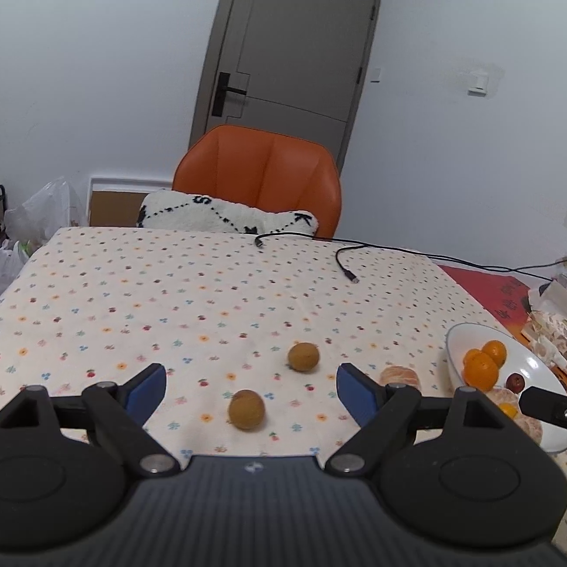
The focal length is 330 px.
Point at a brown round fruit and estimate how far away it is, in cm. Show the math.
Position in the image: (303, 357)
Edges: (288, 356), (319, 356)
Span in pixels = 319 - 288 = 31 px
Real span ≈ 2.7 cm
Distance from the camera = focal length * real span / span in pixels = 330 * 2.7 / 31 = 28.7 cm
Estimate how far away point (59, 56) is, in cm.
104.6
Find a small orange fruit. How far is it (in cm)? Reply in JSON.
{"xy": [479, 373], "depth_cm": 26.5}
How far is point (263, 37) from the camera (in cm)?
126.5
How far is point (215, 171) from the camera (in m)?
0.885
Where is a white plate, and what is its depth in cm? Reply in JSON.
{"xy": [463, 337], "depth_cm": 32.3}
